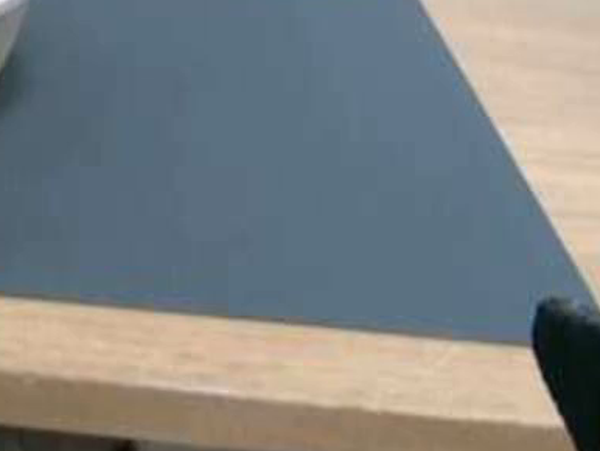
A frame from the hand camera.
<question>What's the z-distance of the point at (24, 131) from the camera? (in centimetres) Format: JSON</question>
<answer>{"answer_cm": 37.9}</answer>
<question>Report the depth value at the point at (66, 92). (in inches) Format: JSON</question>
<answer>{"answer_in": 16.5}</answer>
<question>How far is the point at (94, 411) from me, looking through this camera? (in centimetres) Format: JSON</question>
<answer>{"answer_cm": 25.9}</answer>
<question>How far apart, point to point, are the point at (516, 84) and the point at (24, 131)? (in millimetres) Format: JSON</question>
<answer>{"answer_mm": 303}</answer>
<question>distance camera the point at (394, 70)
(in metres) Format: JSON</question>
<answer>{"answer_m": 0.499}</answer>
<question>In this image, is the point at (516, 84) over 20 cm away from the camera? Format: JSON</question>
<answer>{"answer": true}</answer>
